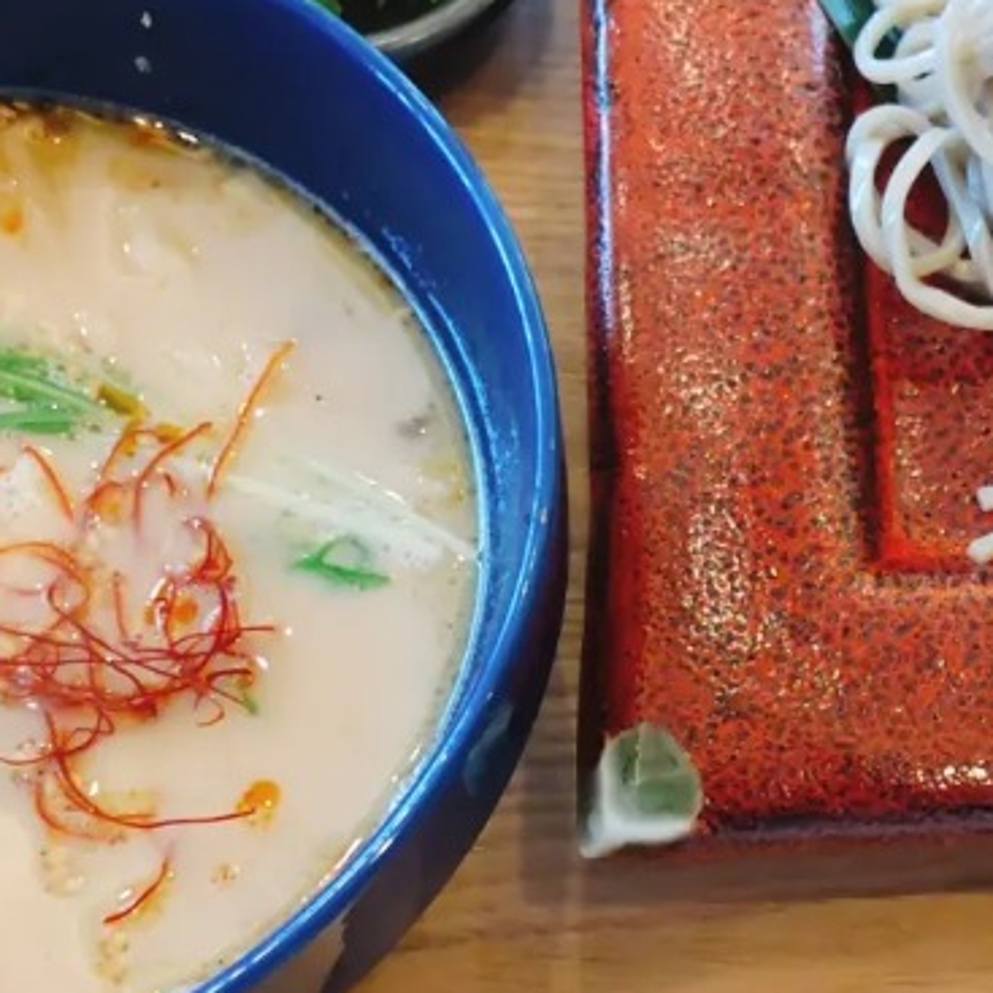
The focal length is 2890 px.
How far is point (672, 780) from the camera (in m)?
0.410
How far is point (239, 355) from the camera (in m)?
0.427
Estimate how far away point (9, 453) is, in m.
0.419
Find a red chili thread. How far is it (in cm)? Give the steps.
Location: (98, 615)
Edge pixels: (39, 815), (282, 344)
Apparent span = sqrt((282 - 39)**2 + (815 - 344)**2) = 530 px
Actual span ~ 7.5 cm
Distance from the camera = focal length * actual span / apparent span = 2890 * 7.5 / 530 = 40.9 cm
